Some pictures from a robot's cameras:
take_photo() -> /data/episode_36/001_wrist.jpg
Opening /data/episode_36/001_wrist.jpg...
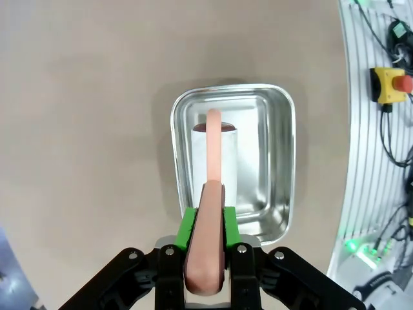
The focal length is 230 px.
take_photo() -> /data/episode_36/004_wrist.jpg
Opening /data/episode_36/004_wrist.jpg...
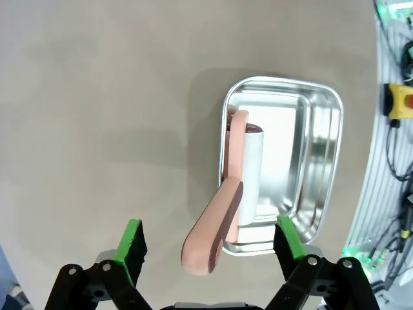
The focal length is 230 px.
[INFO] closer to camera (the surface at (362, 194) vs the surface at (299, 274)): The surface at (299, 274).
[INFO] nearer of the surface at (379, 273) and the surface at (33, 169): The surface at (33, 169).
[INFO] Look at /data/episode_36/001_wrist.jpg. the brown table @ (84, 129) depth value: 26.9 cm.
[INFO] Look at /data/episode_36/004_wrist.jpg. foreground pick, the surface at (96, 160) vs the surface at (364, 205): The surface at (96, 160).
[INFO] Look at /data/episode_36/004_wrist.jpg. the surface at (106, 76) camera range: 22.4 cm.
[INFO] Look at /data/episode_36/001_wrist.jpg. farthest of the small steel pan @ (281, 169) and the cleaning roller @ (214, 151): The small steel pan.
